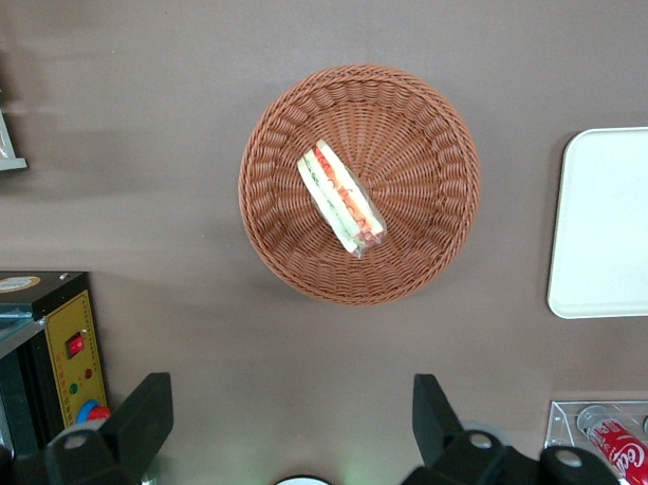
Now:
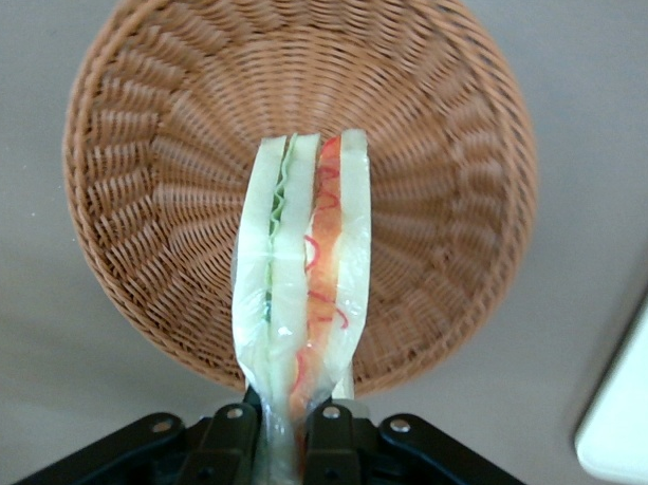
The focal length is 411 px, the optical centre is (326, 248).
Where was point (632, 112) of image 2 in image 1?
[516, 107]
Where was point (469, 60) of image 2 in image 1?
[430, 102]
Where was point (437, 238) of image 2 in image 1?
[435, 194]
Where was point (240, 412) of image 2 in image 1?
on the gripper
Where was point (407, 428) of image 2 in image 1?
on the gripper
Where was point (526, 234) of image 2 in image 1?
[478, 176]
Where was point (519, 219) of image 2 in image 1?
[473, 169]
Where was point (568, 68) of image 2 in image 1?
[478, 93]
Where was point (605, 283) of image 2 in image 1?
[533, 199]
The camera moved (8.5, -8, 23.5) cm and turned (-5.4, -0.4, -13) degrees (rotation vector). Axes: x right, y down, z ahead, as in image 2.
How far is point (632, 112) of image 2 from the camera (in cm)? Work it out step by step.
Same point in image 1: (516, 107)
Lens distortion: small
Corrected for the turn = (516, 107) rotated by (5.4, 0.4, 13) degrees = (558, 111)
Parallax in x = 558 - 632 = -74 px
Pixels from centre = 558 - 326 = 232 px
Depth = (focal length · move right - pixels from centre · move ahead) / parallax = (411 · 8.5 - 232 · 23.5) / (-74) = (3493.5 - 5452) / (-74) = -1958.5 / (-74) = 26.5 cm
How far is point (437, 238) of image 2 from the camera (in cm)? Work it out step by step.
Same point in image 1: (435, 194)
Lens distortion: small
Corrected for the turn = (435, 194) rotated by (5.4, 0.4, 13) degrees = (454, 181)
Parallax in y = 181 - 238 = -57 px
Pixels from centre = 181 - 248 = -67 px
Depth = (focal length · move down - pixels from centre · move ahead) / parallax = (411 · (-8) - (-67) · 23.5) / (-57) = (-3288 - (-1574.5)) / (-57) = -1713.5 / (-57) = 30.1 cm
